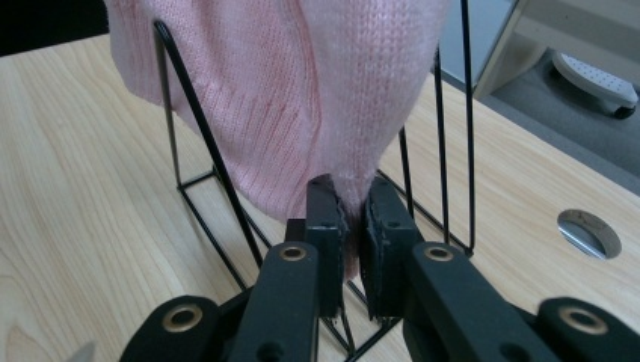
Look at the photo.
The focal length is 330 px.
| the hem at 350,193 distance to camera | 9.3 centimeters |
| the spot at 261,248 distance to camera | 25.1 centimeters |
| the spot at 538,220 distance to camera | 28.5 centimeters |
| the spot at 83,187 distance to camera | 27.6 centimeters |
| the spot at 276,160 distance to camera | 14.0 centimeters |
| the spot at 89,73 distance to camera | 38.1 centimeters |
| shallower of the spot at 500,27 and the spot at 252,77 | the spot at 252,77 |
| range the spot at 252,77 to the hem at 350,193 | 6.5 centimeters |
